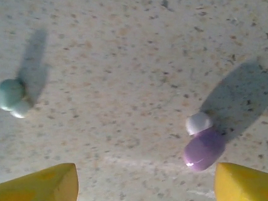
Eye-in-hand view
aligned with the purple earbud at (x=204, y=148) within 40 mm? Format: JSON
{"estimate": true}
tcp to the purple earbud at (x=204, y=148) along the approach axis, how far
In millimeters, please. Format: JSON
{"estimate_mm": 20}
